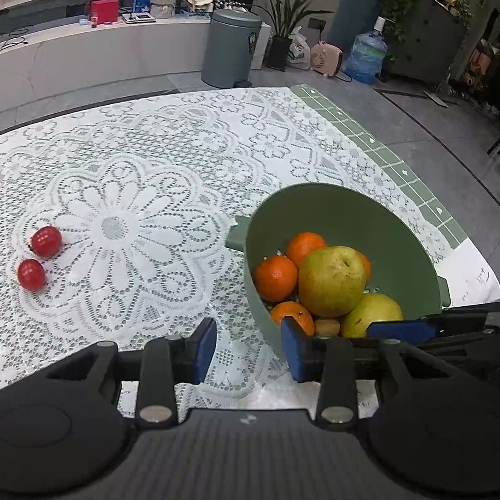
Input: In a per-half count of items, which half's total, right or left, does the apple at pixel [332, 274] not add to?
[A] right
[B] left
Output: [B] left
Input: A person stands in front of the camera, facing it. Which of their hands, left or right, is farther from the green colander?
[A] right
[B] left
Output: [A] right
